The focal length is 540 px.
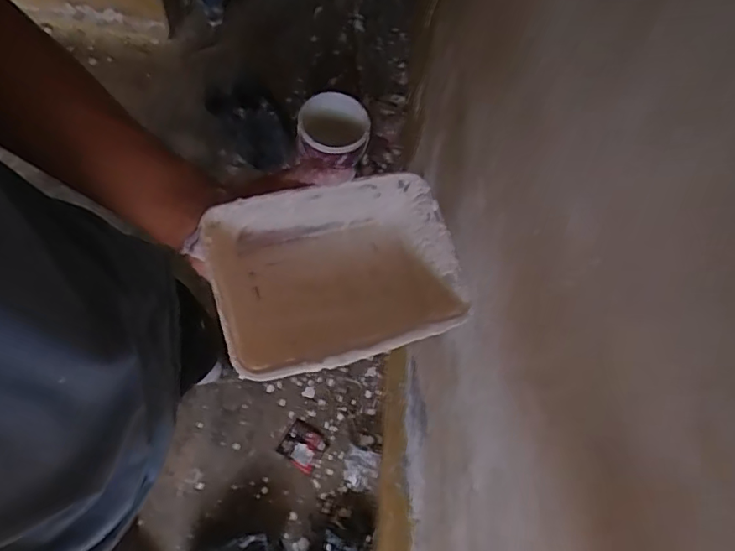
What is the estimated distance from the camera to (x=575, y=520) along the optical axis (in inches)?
17.07

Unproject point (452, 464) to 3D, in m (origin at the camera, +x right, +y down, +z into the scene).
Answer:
(0.113, 0.253, 0.737)

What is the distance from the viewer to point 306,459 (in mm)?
1190

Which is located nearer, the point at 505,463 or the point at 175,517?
the point at 505,463

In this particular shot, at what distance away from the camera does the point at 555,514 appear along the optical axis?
18.37 inches

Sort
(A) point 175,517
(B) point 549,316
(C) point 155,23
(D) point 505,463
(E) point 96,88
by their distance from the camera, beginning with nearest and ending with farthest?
(E) point 96,88 < (B) point 549,316 < (D) point 505,463 < (A) point 175,517 < (C) point 155,23

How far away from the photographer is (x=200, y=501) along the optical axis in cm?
113.1

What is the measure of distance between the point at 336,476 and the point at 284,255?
0.891 metres

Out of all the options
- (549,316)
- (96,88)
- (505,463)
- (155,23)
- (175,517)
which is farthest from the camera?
(155,23)

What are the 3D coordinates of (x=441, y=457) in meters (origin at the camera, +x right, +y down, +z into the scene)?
(0.107, 0.265, 0.800)

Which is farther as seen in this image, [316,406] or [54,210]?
[316,406]

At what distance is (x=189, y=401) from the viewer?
3.925ft

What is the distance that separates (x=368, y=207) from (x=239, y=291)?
4.67 inches

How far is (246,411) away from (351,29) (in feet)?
3.788

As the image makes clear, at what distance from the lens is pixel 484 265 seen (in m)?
0.704

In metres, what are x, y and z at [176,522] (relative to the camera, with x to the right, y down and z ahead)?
(-0.398, 0.516, 1.108)

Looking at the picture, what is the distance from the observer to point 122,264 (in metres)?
0.438

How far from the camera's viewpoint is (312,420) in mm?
1224

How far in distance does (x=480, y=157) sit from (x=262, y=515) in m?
0.850

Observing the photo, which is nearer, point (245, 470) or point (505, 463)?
point (505, 463)

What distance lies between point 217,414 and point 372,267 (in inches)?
35.44

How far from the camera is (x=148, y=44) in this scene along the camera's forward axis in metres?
1.497

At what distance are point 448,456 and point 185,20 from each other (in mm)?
1412
